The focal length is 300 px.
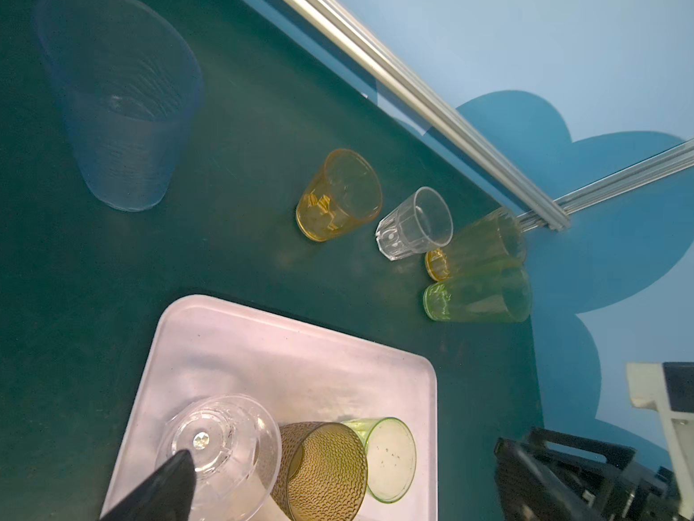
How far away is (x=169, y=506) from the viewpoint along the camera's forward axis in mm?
71

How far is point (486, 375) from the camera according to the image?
0.547 m

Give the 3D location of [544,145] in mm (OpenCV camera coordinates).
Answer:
(417, -223, 657)

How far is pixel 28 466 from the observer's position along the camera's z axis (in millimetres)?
196

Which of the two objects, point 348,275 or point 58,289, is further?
point 348,275

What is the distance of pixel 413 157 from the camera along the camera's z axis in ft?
1.949

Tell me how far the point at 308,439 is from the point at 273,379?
10.5cm

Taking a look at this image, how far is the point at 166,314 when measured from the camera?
0.265 metres

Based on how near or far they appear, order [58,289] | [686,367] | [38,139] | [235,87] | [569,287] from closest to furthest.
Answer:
[686,367]
[58,289]
[38,139]
[235,87]
[569,287]

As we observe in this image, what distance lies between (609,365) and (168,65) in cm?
85.1

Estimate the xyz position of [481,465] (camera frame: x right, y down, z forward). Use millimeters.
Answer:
(223, 318, 471)

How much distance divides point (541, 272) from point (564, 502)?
33.33 inches

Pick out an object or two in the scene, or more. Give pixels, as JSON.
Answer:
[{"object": "tall yellow-green glass", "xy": [478, 301]}]

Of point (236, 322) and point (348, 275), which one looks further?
point (348, 275)

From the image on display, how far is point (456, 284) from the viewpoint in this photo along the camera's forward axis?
0.453 meters

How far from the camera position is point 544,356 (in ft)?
2.299

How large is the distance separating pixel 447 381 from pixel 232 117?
471 millimetres

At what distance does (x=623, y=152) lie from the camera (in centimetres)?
66.4
